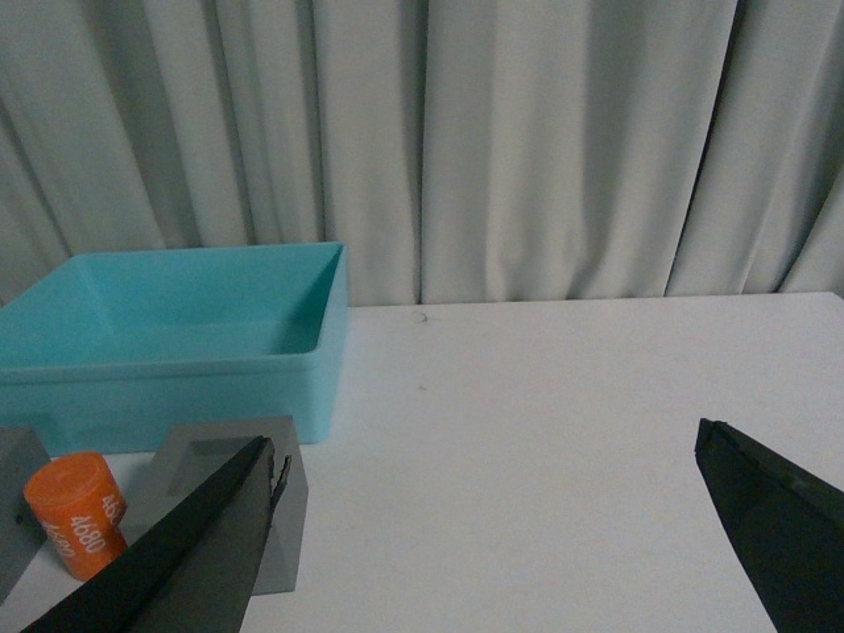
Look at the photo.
Q: Left or right of the claw is the orange cylinder at pixel (x=74, y=497)?
A: Left.
Q: What forward advance puts the fingertips level with the orange cylinder at pixel (x=74, y=497)? Spell it out.
A: Six inches.
